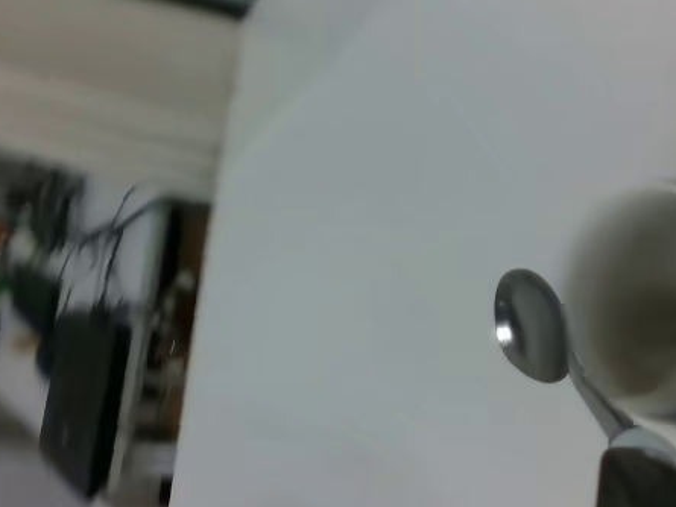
Checking the point at (x=567, y=70) against the point at (x=272, y=257), the farther from the camera turns out to be the point at (x=272, y=257).
Between the point at (x=464, y=466) and the point at (x=137, y=399), the greater distance from the camera belongs to the point at (x=137, y=399).
In this photo, of the point at (x=497, y=327) and the point at (x=40, y=66), the one closer to the camera is the point at (x=497, y=327).
The range from the camera to the point at (x=227, y=50) is eight hundred eighty-eight millimetres.
